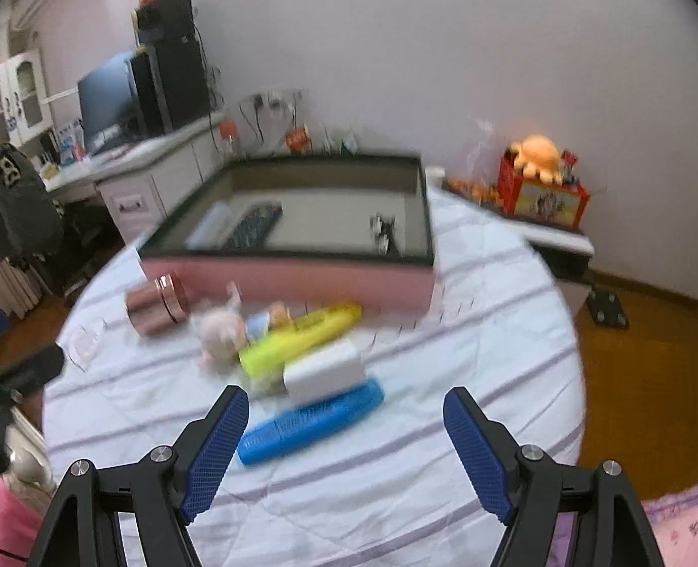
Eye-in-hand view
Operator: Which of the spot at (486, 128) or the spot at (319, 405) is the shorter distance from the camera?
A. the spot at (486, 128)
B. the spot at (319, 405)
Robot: B.
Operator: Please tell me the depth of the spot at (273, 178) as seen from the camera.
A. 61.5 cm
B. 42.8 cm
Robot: B.
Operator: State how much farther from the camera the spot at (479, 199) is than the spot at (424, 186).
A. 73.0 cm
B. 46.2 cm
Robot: A.
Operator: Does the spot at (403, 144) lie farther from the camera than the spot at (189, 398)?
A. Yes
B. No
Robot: A.
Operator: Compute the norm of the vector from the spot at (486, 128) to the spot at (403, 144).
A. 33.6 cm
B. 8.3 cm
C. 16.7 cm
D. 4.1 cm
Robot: A.
